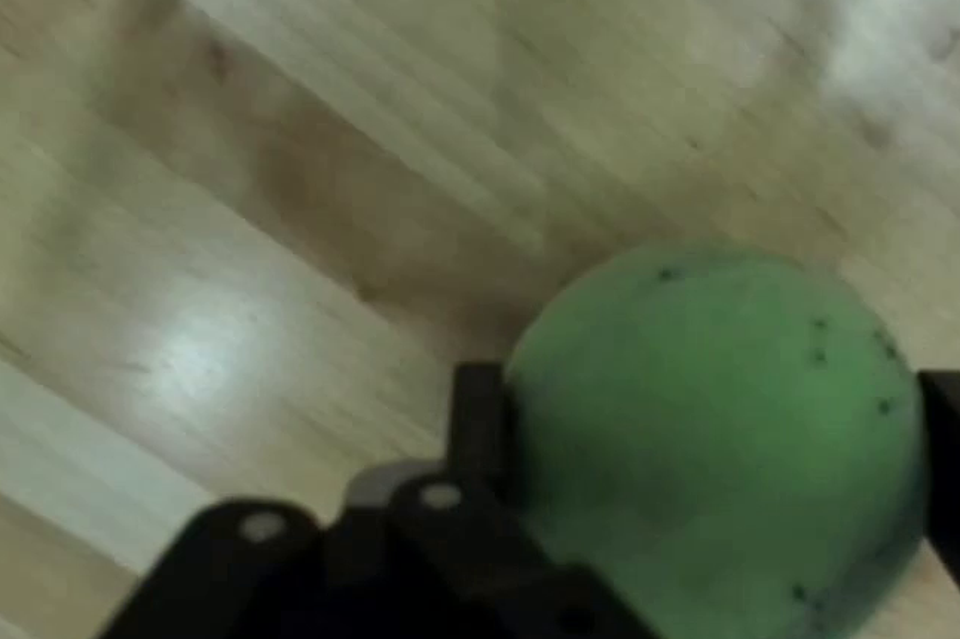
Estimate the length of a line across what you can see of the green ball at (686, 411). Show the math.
Physical size ≈ 6.2 cm
Opposite edges: (551, 302), (895, 579)
Apparent size = √((895 − 551)² + (579 − 302)²) = 442 px
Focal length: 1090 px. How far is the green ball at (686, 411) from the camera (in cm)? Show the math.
Distance from the camera = focal length × physical size ÷ apparent size = 1090 × 6.2 ÷ 442 = 15.3 cm
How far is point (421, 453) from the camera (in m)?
0.214
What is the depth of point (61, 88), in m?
0.187
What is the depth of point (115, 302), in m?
0.202
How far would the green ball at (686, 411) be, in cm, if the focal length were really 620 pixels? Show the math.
Distance from the camera = focal length × physical size ÷ apparent size = 620 × 6.2 ÷ 442 = 8.7 cm
